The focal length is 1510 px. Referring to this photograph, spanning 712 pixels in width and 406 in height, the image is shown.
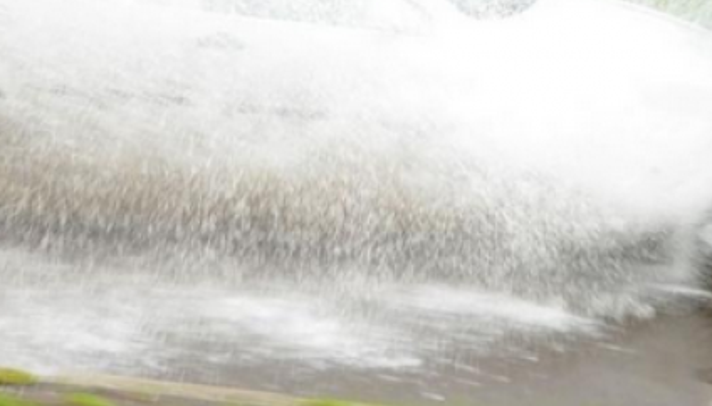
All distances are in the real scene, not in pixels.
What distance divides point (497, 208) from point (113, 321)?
6.13ft

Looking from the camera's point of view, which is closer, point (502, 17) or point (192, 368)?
point (192, 368)

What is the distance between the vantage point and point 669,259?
23.2 feet

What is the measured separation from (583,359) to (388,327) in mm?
782

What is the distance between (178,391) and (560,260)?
2.46m

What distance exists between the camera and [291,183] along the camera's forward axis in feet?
22.7

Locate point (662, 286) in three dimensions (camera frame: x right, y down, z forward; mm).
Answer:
(1366, 369, 6837)

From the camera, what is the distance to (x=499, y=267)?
6840 mm

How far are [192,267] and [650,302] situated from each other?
2.02 meters

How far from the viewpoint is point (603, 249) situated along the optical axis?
6.86 metres

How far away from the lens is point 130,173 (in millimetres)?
7151

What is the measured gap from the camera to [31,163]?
23.8 ft

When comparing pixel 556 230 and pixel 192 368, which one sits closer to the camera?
pixel 192 368

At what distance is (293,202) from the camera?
697cm

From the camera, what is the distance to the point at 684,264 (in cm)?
708

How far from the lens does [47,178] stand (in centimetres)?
727

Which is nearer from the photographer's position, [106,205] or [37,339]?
[37,339]

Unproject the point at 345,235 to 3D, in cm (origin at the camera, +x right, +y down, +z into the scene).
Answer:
(-5, 15, 701)

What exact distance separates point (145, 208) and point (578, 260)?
6.73ft

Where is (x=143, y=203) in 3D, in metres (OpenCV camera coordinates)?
(-1.02, 0.00, 7.20)

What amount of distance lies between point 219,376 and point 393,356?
0.71m
